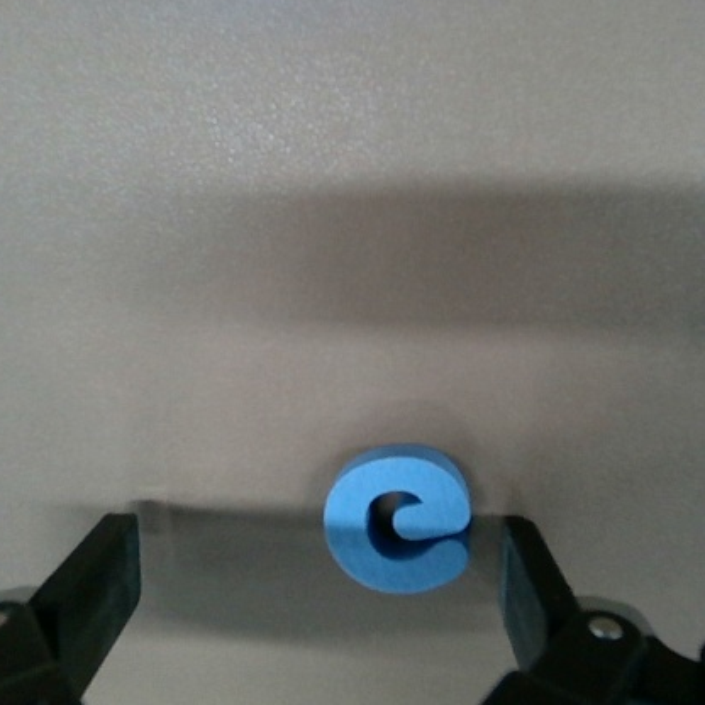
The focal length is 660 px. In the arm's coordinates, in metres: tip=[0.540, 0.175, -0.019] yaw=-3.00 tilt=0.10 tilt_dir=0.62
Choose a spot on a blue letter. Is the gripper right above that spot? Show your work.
Blue letter: at (421, 556)
Where the gripper would land: (320, 553)
Gap right in the picture: about 0.025 m
Gap up in the picture: about 0.011 m
Picture right, in the arm's axes = (cos(yaw), sin(yaw)) = (cos(-3.00), sin(-3.00)) = (-0.990, -0.141)
Picture up, in the arm's axes = (-sin(yaw), cos(yaw)) = (0.141, -0.990)
Move = gap right * picture right + gap up * picture up = 0.025 * (-0.990, -0.141) + 0.011 * (0.141, -0.990) = (-0.023, -0.014) m
Target = tip + move = (0.540, 0.175) + (-0.023, -0.014) = (0.517, 0.161) m
Distance to move = sqrt((-0.023)^2 + (-0.014)^2) = 0.027 m
Lined up (within 0.02 m)? 0.027 >= 0.02, so no
